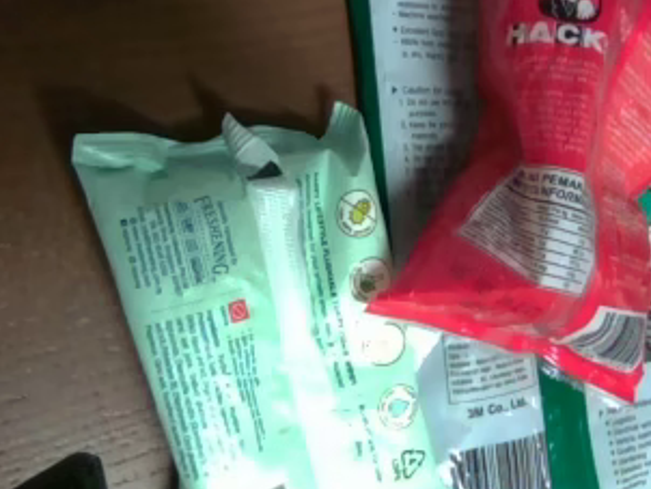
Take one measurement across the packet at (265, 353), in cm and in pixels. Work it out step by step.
Real size ~ 6.8 cm
Edges: (147, 380), (397, 323)
Size in the image = sqrt((397 - 147)**2 + (380 - 323)**2) = 256 px
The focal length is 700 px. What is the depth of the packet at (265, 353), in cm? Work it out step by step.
Depth = focal length * real size / size in the image = 700 * 6.8 / 256 = 18.6 cm
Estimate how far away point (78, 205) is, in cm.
18.2
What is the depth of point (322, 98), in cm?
21.4
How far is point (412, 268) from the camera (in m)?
0.189
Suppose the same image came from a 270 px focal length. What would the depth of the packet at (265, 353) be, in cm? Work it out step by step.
Depth = focal length * real size / size in the image = 270 * 6.8 / 256 = 7.2 cm
